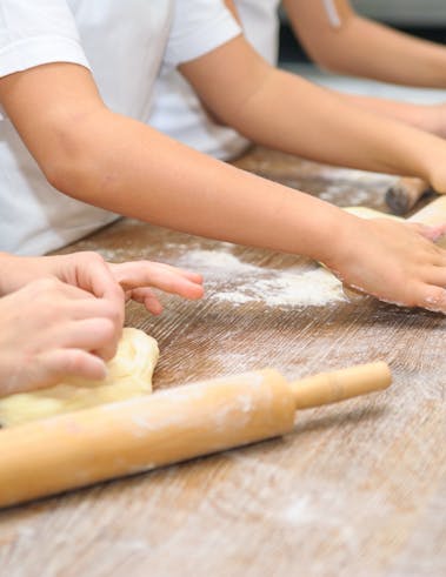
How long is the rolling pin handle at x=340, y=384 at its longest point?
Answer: I'd put the rolling pin handle at x=340, y=384 at 8.5 centimeters.
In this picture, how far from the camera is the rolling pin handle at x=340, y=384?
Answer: Looks like 119.2 centimeters.
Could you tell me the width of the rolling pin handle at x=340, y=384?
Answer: Roughly 2.5 centimeters.
